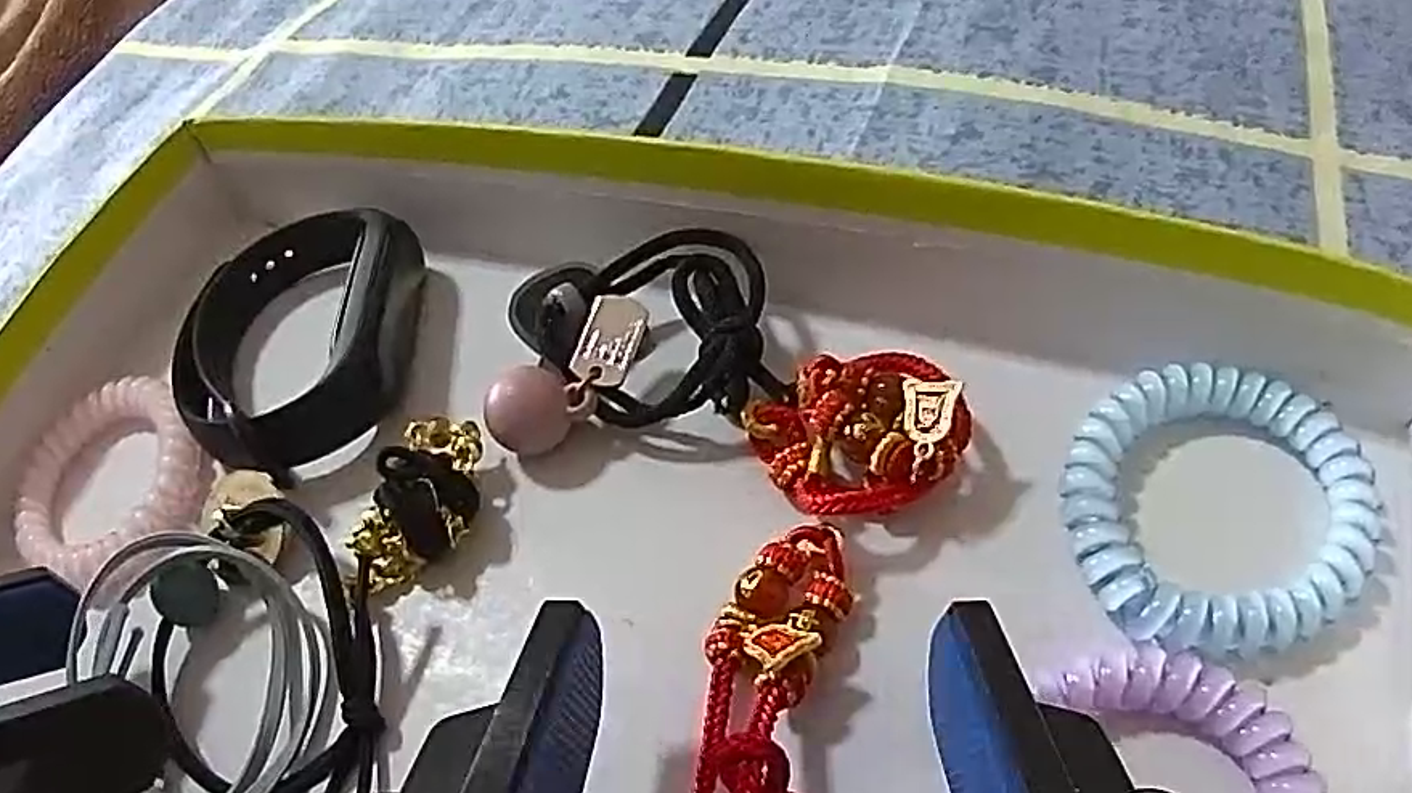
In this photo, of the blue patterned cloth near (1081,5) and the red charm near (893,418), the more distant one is the blue patterned cloth.
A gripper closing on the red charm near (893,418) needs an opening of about 3.1 cm.
